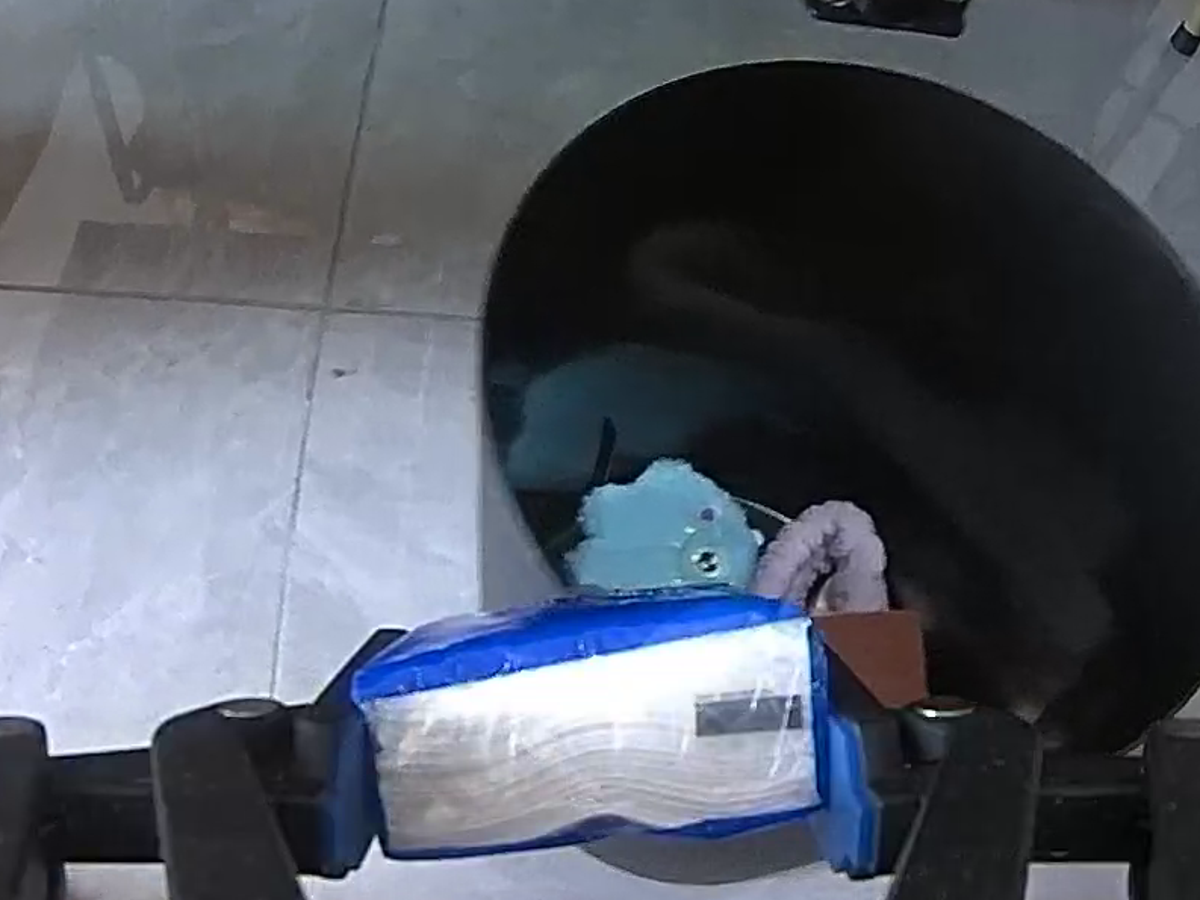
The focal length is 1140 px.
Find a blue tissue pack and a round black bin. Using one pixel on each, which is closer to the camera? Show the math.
Blue tissue pack: pixel (637, 711), depth ~ 11.6 cm
Round black bin: pixel (814, 282), depth ~ 41.9 cm
Compare the depths: 11.6 < 41.9
Closer: blue tissue pack
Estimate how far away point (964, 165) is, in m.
0.347
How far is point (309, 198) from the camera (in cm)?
61.9
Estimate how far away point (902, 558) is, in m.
0.491
